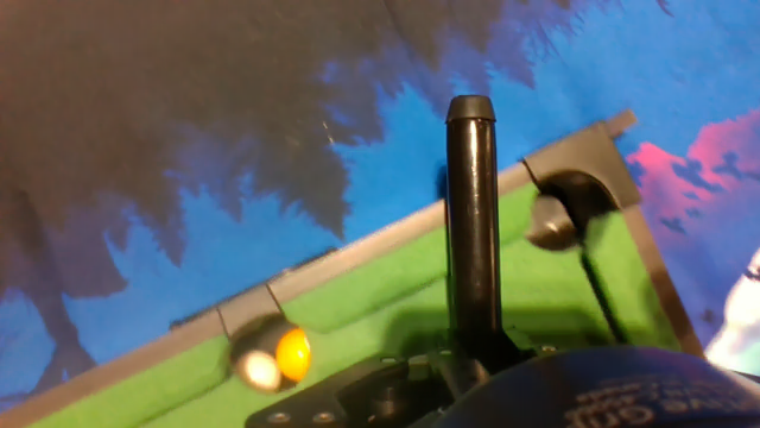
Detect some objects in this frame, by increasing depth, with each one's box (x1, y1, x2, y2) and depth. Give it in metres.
1. green mini pool table: [0, 112, 702, 428], 0.236 m
2. yellow ball: [276, 328, 311, 382], 0.248 m
3. white ball: [238, 351, 281, 392], 0.250 m

